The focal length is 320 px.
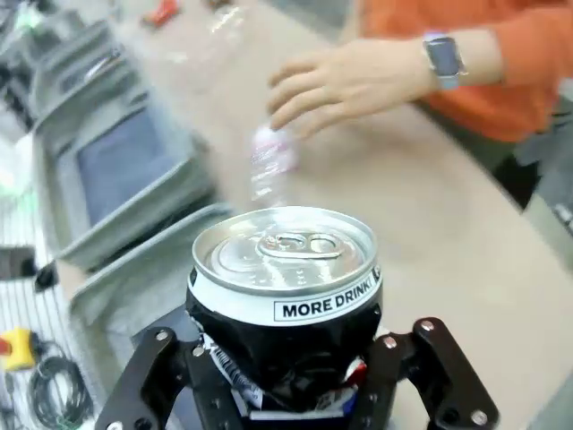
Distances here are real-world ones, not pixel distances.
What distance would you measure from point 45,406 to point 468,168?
2.667 ft

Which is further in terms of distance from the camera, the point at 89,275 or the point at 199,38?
the point at 199,38

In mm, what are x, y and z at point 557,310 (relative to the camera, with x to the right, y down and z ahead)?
(345, 115, 300)

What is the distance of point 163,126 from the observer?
1.537 feet

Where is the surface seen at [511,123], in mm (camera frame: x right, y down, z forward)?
(366, -160, 424)

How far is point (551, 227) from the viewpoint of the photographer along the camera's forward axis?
1180mm

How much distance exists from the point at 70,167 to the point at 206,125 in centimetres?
25.2

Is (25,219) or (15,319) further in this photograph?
(25,219)

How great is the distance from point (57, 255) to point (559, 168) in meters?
1.604

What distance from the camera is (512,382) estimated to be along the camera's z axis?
273 mm

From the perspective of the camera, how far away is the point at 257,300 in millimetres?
97

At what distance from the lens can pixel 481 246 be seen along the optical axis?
1.157ft

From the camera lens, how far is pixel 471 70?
29.3 cm

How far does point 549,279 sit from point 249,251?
0.416 metres

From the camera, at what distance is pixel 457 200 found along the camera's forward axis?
0.385 meters

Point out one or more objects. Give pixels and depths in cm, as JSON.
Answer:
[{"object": "can", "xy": [285, 279], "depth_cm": 10.1}]

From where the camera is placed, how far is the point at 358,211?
15.34 inches
